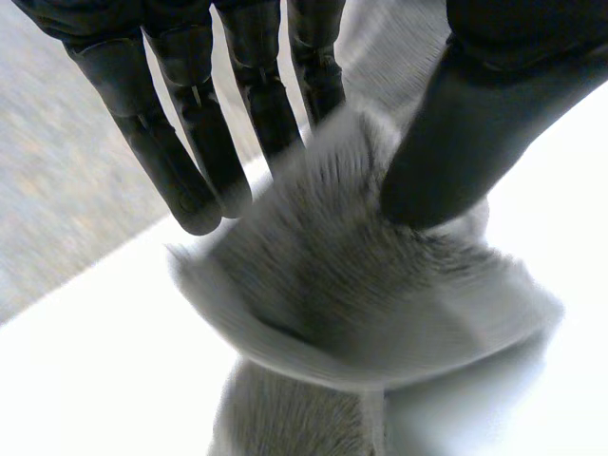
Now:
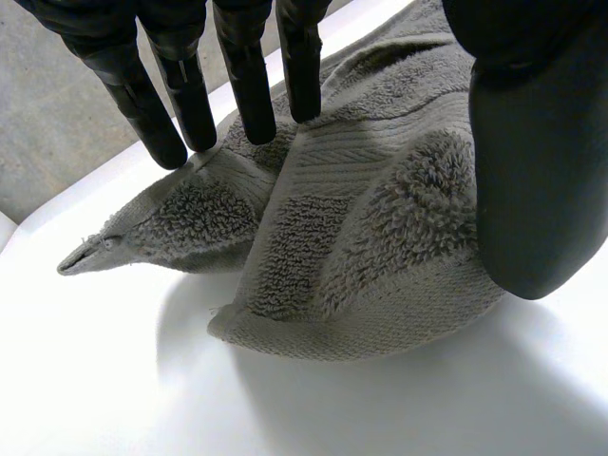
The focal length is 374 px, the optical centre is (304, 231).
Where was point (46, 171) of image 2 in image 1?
out of view
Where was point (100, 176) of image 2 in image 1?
[40, 314]
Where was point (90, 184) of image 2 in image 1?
[27, 325]
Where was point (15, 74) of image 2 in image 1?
out of view
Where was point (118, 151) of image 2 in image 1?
[64, 282]
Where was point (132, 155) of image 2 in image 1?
[79, 289]
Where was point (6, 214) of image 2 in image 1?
out of view
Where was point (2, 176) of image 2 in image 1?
out of view
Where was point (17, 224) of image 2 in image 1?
out of view
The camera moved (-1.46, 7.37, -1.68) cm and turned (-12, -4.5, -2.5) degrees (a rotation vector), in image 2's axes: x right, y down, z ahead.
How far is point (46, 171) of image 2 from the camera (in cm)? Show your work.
Match in image 1: out of view, so can't triangulate
Depth: about 59.6 cm
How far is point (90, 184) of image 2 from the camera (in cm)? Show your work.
Match in image 1: (27, 325)
Lens distortion: small
Corrected for the turn = (27, 325) rotated by (12, 4.5, 2.5) degrees = (74, 232)
Disparity in y = 232 - 184 = 48 px
Pixels from centre = 232 - 231 = 1 px
Depth = (focal length * move down - pixels from centre * move ahead) / disparity = (374 * 7.37 - 1 * (-1.68)) / 48 = (2756.38 - (-1.68)) / 48 = 2758.06 / 48 = 57.5 cm
